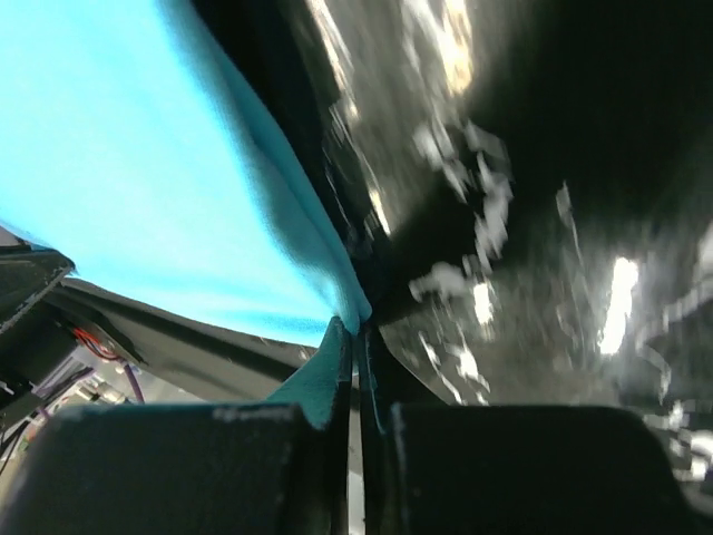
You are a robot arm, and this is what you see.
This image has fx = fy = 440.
| the surface at (x=318, y=115) observed depth | 3.8 inches |
| proximity winner the surface at (x=285, y=315) vs the surface at (x=547, y=227) | the surface at (x=547, y=227) |
| camera depth of the surface at (x=105, y=26) | 3.6 inches |
| range to the surface at (x=555, y=147) | 3.0 inches |
| depth to the surface at (x=360, y=45) | 3.1 inches |
| depth to the surface at (x=614, y=202) | 3.1 inches |
| real distance the surface at (x=614, y=202) to the surface at (x=360, y=45) | 2.1 inches |
| est. distance the surface at (x=547, y=227) to the surface at (x=318, y=115) | 2.1 inches |
